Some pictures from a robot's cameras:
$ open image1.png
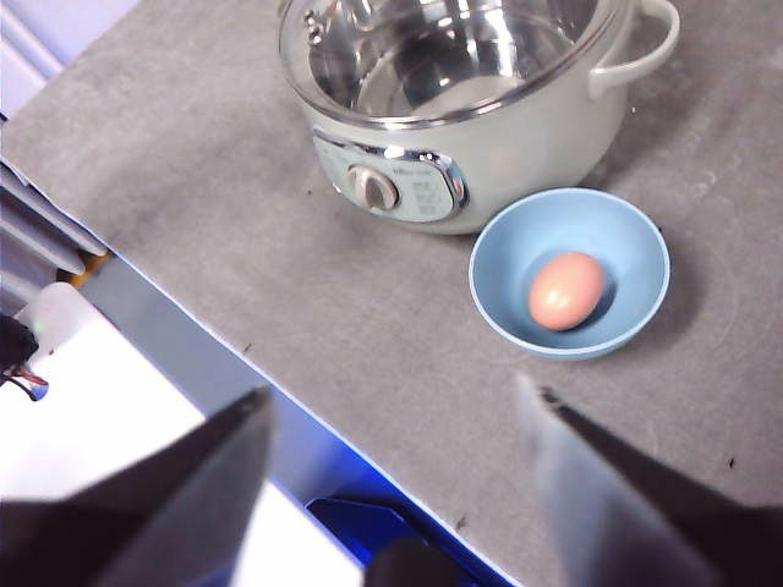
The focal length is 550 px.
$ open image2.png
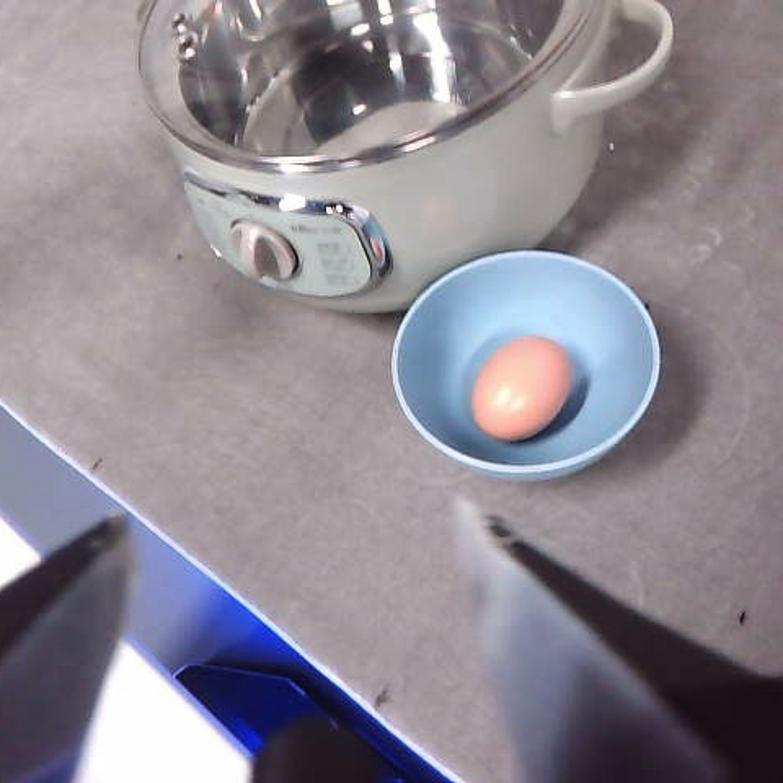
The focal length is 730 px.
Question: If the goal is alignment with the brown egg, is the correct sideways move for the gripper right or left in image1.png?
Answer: right

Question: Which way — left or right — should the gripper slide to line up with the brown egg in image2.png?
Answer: right

